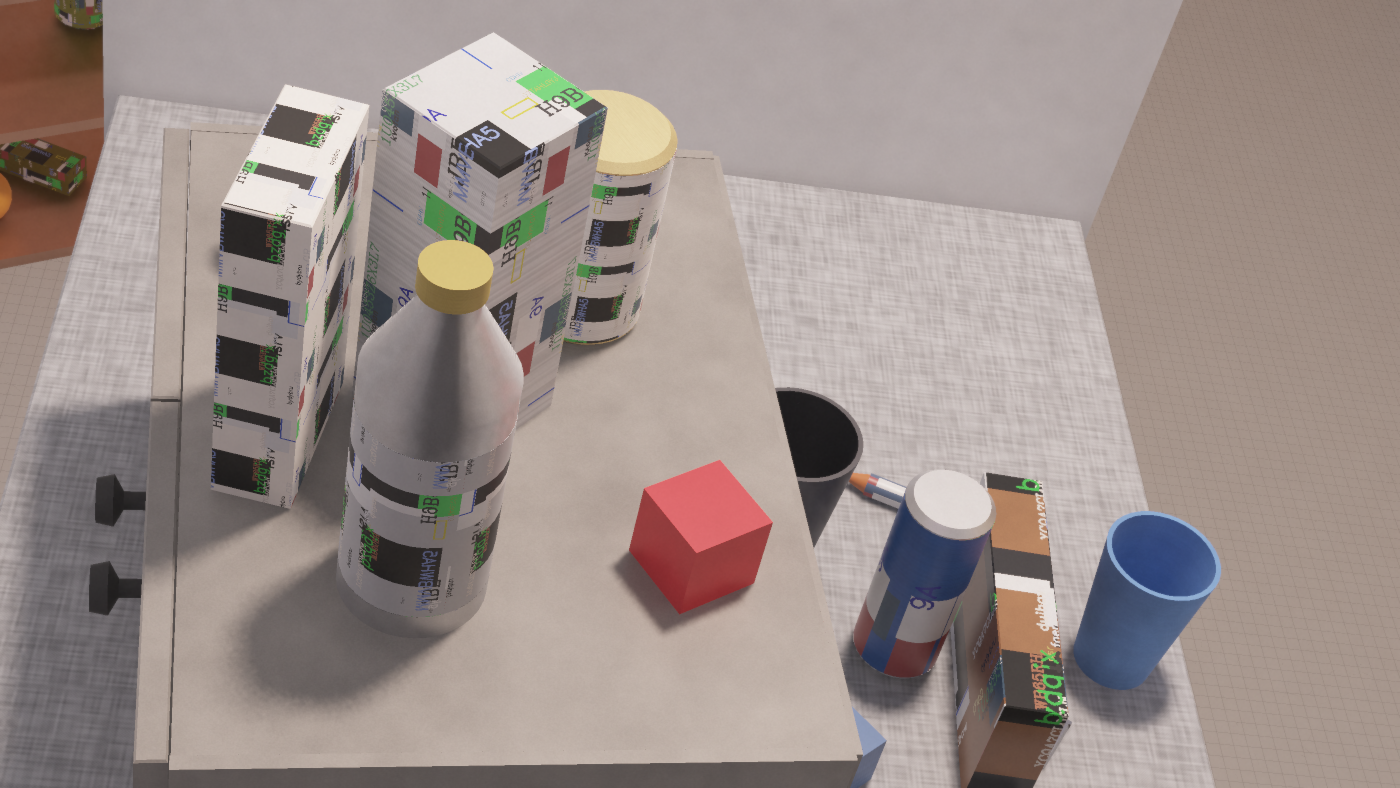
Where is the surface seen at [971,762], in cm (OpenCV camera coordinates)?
(15.4, 20.9, 120.0)

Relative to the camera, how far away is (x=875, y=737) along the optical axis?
1.183 metres

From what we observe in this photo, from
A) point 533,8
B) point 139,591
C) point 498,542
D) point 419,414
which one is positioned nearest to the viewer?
point 419,414

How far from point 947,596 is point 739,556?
262mm

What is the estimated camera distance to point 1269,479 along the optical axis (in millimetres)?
2723

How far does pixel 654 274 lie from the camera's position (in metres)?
1.157

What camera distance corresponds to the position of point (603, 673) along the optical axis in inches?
37.57

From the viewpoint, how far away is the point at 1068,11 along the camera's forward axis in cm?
149.3

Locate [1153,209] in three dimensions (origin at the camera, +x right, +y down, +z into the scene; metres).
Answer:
(0.664, -0.270, 3.097)

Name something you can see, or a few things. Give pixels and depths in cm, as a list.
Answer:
- box (285, 293): 89.7 cm

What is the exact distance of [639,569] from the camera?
3.289ft

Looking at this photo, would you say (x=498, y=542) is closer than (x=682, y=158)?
Yes

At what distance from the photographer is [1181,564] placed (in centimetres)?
127.4

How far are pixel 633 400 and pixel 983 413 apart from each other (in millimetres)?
429

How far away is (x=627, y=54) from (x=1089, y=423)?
418 mm

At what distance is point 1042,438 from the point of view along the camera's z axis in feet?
4.726

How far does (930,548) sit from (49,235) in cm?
172.3

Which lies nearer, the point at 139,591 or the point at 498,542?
the point at 498,542
